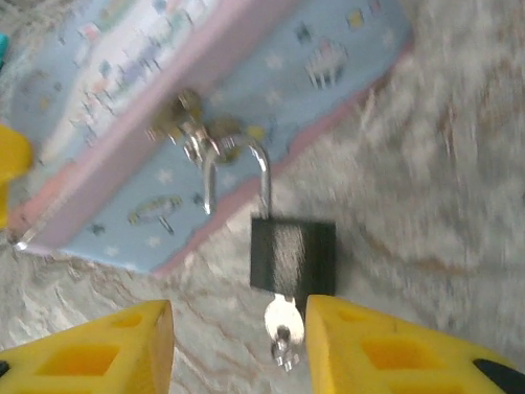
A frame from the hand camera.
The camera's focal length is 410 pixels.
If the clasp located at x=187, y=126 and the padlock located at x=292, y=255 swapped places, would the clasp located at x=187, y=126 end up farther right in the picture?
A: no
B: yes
B

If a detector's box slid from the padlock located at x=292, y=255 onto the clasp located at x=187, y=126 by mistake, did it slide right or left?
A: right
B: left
B

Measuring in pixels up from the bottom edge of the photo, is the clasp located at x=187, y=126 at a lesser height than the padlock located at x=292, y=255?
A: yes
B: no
B

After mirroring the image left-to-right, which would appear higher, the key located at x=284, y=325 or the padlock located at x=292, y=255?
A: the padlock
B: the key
A

